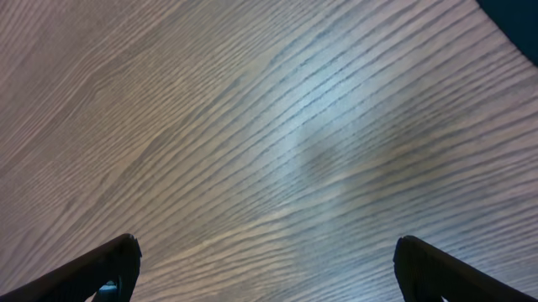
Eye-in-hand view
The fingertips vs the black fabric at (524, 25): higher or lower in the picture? Lower.
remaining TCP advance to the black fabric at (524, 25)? 126 mm.
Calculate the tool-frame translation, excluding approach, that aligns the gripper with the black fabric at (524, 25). Right by 169 mm and up by 72 mm.
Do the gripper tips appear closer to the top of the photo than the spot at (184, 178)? No.
